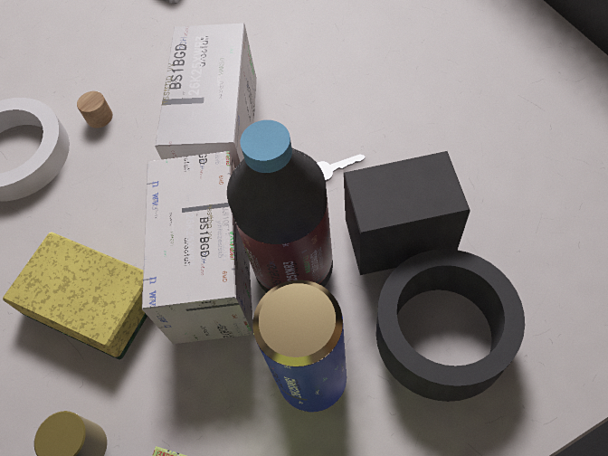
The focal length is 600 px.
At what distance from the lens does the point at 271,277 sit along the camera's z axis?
0.457 metres

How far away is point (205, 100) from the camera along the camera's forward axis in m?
0.509

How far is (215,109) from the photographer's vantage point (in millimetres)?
503

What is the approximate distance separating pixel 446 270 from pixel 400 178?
7.8 centimetres

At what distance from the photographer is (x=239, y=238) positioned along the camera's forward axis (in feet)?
1.543

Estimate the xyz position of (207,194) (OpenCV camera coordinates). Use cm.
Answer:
(-7.4, -2.6, 45.7)

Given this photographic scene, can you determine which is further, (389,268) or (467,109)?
(467,109)

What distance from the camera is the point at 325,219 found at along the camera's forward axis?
41.9 cm

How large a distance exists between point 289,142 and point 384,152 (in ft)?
0.730

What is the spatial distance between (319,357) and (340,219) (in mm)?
209

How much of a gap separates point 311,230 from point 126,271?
0.562 ft

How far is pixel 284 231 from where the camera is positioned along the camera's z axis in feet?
1.275

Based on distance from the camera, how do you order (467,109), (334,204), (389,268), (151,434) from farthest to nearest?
(467,109), (334,204), (389,268), (151,434)

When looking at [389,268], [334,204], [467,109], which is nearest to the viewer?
[389,268]

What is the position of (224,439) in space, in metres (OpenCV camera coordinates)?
(-0.059, 0.158, 0.448)

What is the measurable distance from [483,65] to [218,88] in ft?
0.887

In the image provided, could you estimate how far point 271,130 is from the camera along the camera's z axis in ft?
1.181

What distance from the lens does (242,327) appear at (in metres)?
0.467

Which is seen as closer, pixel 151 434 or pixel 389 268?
pixel 151 434

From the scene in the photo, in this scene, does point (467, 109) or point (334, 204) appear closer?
point (334, 204)

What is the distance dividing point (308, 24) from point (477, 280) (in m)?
0.347

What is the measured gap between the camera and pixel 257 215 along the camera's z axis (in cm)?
38.4

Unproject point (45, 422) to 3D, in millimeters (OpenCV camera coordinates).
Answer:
(-182, 137, 422)
